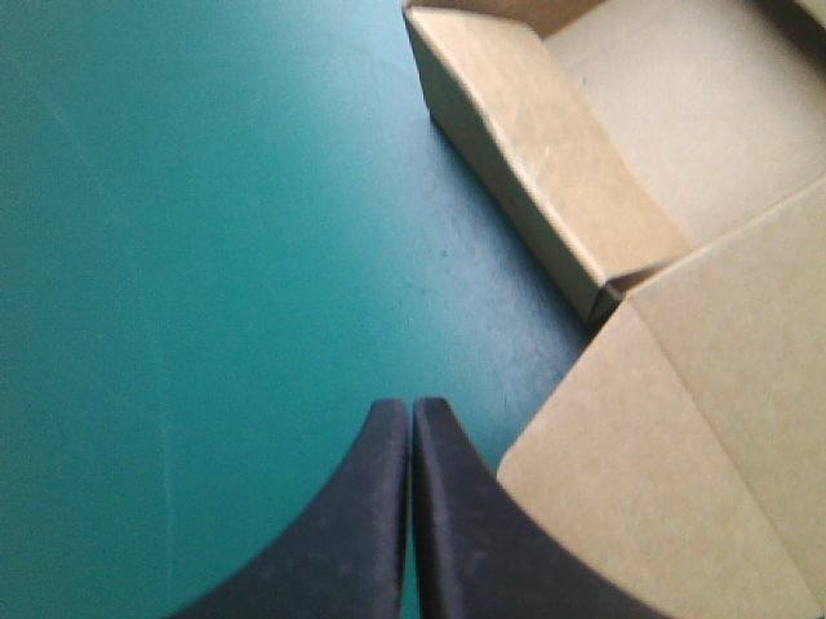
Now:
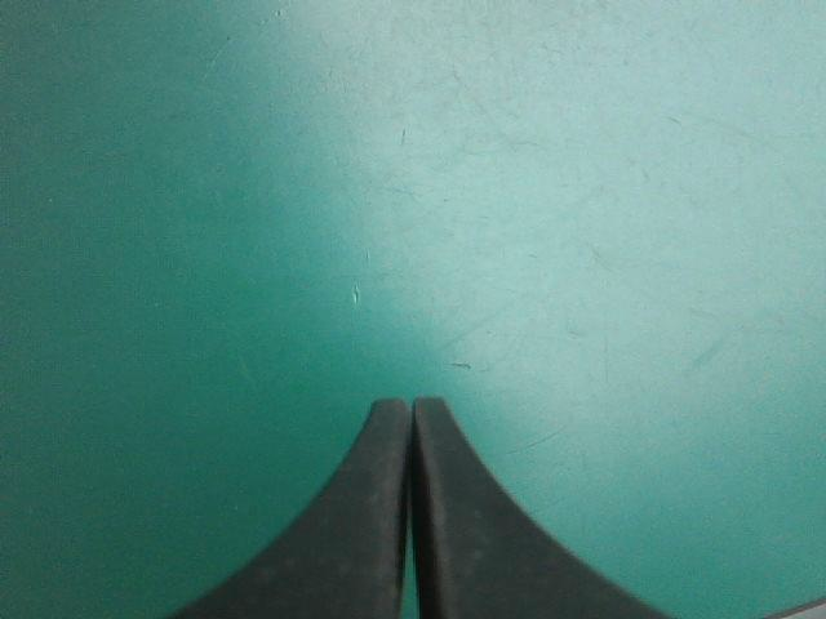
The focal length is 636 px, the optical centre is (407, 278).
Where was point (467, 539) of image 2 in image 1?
on the gripper
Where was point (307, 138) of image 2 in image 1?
hidden
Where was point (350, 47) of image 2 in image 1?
[449, 352]
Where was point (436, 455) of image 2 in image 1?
on the gripper
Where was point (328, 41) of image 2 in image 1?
[433, 350]
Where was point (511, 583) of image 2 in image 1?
on the gripper
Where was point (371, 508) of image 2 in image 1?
on the gripper
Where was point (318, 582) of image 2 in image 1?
on the gripper
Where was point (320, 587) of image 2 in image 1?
on the gripper
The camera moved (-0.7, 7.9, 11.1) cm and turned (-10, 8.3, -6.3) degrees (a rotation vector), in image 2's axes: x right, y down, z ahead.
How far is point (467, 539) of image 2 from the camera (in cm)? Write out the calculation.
Same point in image 1: it moves with the camera, so can't triangulate
Depth ≈ 7.3 cm
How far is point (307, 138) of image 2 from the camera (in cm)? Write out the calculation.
Same point in image 1: hidden, so can't triangulate
Depth ≈ 27.6 cm
